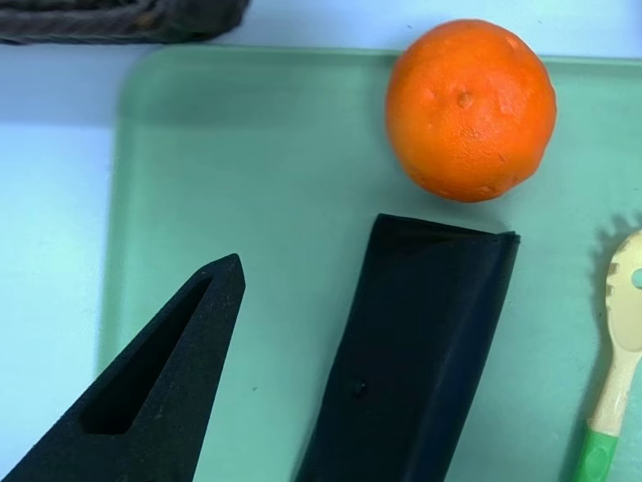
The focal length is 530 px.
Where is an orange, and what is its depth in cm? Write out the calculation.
Location: (471, 105)
Opposite edges: (389, 84), (550, 137)
Size in the image = sqrt((550 - 389)**2 + (137 - 84)**2) = 169 px
Real size ~ 6.8 cm
Distance from the camera = focal length * real size / size in the image = 530 * 6.8 / 169 = 21.3 cm
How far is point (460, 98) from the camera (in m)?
0.20
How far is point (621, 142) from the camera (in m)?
0.26
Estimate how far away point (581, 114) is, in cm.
26.4
